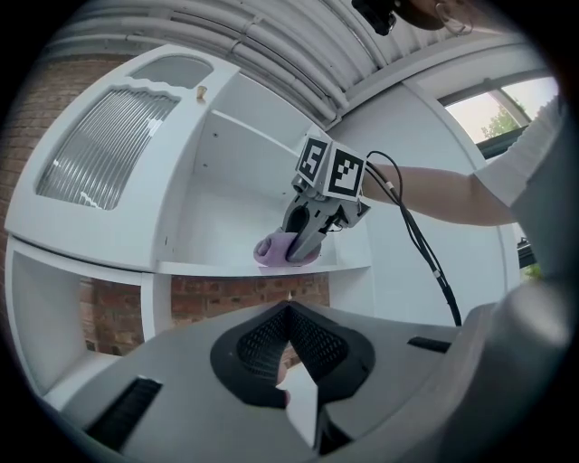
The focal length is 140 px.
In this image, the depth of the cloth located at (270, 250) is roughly 20 cm.
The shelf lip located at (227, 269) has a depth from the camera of 18 cm.
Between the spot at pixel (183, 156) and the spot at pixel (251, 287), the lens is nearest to the spot at pixel (183, 156).
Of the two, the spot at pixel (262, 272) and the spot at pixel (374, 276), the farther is the spot at pixel (374, 276).
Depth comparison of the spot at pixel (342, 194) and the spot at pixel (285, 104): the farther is the spot at pixel (285, 104).
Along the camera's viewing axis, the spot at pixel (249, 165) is 39 cm out.
